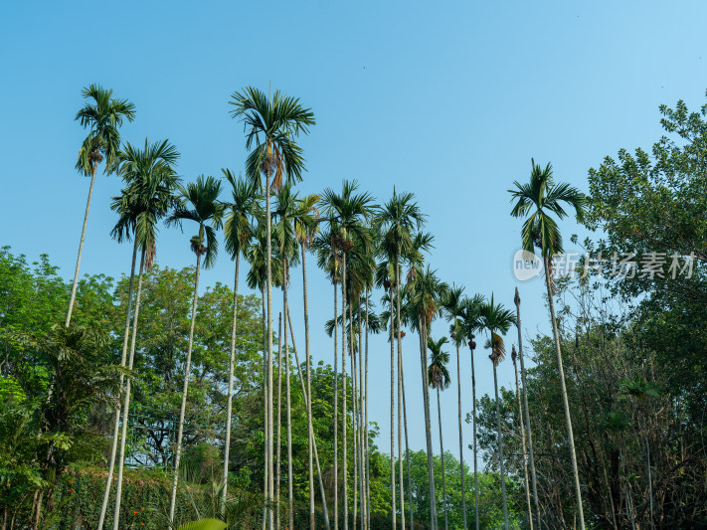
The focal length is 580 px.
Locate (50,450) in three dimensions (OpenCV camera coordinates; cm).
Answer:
(-769, 471, 1436)

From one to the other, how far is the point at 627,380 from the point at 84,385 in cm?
1655

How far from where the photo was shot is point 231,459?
1399 inches

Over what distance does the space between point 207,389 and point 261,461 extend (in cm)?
512

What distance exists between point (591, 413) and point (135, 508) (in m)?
20.6

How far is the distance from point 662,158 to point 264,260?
1554 centimetres

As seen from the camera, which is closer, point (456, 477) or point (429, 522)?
point (429, 522)

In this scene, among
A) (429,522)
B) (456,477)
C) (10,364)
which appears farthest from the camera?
(456,477)

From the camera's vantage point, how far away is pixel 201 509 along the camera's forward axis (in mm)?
14994

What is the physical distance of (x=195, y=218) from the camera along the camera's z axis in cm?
2303

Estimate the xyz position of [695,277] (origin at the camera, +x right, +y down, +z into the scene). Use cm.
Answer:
(1117, 42, 1916)

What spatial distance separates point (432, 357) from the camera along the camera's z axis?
38145 millimetres

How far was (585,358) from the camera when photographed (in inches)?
1166

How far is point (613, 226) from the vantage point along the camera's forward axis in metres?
19.8

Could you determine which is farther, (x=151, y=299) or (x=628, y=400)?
(x=151, y=299)

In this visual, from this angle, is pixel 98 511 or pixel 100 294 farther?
pixel 100 294

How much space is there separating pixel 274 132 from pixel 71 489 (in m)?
16.6

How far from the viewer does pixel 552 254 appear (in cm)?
2232

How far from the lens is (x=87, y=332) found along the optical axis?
15.1 meters

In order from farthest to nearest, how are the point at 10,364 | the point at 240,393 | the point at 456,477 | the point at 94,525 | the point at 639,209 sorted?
1. the point at 456,477
2. the point at 240,393
3. the point at 10,364
4. the point at 94,525
5. the point at 639,209

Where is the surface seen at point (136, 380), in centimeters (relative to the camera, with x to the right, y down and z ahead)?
(-653, 347, 1714)

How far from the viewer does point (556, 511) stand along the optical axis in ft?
79.4

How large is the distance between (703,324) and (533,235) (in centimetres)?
639
